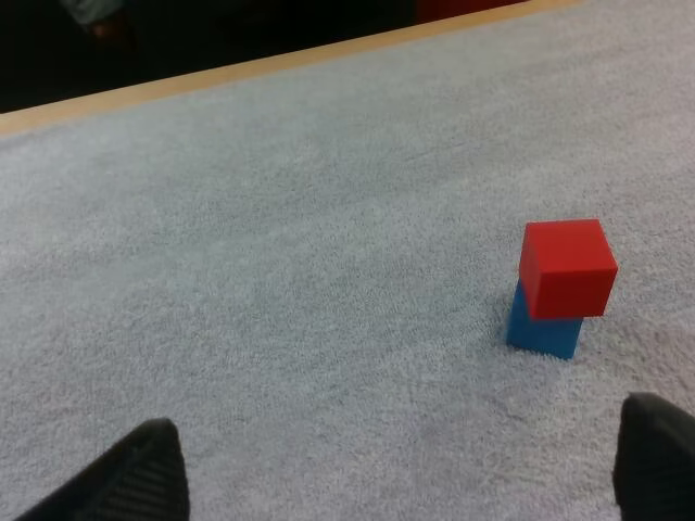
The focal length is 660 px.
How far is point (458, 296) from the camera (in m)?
0.46
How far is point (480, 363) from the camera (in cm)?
41.7
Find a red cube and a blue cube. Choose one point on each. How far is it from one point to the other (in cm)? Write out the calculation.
Red cube: at (568, 268), depth: about 34.5 cm
Blue cube: at (551, 337), depth: about 40.2 cm
Gap in the image plane: about 4.2 cm
Depth gap = 40.2 - 34.5 = 5.7 cm
Straight-line distance = sqrt(gap in the image plane^2 + depth gap^2) = sqrt(4.2^2 + 5.7^2) = 7.1 cm
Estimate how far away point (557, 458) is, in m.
0.37
